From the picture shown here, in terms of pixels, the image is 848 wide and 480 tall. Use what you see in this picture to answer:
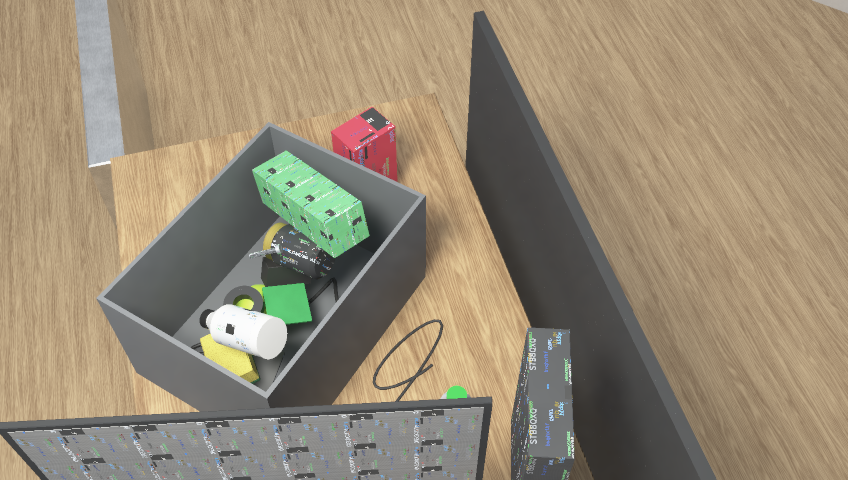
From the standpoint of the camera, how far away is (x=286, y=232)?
54.84 inches

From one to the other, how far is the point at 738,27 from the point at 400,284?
7.780 ft

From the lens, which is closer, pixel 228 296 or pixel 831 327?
pixel 228 296

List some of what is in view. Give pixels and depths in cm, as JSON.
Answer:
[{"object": "tile", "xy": [287, 303], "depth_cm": 143.0}, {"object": "jar", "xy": [297, 251], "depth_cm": 137.2}]

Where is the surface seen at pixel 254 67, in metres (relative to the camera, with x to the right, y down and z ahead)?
(-0.601, -0.612, 3.186)

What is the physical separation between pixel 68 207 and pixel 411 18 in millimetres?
1393

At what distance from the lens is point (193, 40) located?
3272 mm

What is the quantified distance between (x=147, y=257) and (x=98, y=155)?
101.2 centimetres

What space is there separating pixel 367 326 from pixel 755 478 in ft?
4.488

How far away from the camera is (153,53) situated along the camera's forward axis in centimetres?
323.0

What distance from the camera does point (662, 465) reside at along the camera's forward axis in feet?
4.165

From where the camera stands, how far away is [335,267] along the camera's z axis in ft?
5.115

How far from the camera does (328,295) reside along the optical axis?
5.002ft

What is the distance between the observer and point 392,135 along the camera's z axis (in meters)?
1.546

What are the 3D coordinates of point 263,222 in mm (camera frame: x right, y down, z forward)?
(-283, -31, 1583)

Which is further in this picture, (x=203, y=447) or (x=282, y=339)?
(x=282, y=339)

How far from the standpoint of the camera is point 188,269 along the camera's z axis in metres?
1.432

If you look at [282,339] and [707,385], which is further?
[707,385]
